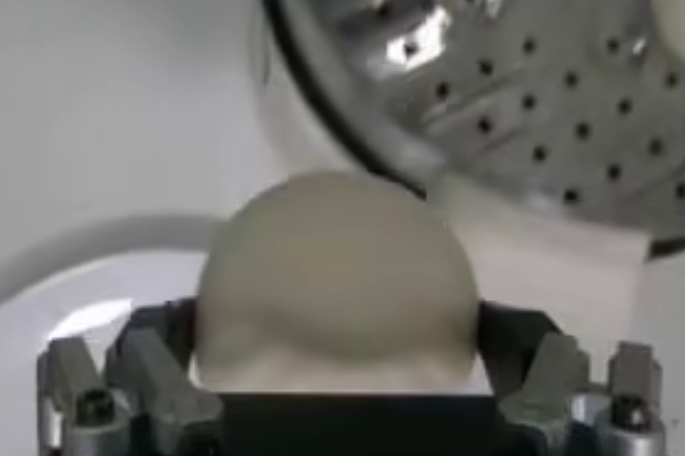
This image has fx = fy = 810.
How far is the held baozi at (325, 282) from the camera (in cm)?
22.8
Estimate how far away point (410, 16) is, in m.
0.38
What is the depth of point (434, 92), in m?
0.37
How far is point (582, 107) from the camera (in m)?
0.38
